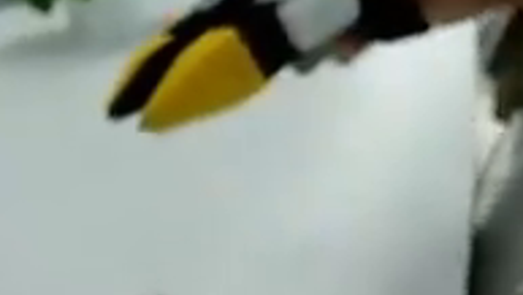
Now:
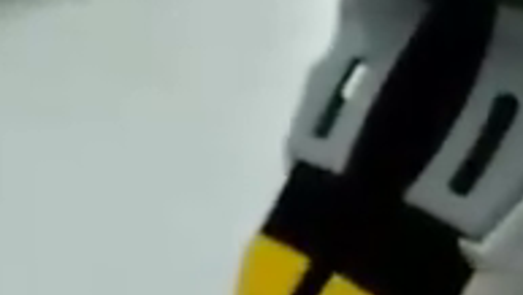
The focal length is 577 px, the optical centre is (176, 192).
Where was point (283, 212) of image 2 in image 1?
moved
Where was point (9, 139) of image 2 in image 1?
[66, 166]
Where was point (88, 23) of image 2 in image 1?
hidden
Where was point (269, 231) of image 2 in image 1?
moved
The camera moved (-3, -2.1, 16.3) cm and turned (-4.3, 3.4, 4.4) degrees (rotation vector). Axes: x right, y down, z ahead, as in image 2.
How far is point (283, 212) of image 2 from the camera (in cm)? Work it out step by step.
In image 1: it moved, so can't triangulate
Depth by eye ~ 14.7 cm
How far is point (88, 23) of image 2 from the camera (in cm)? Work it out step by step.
In image 1: hidden, so can't triangulate
Depth by eye ~ 53.2 cm
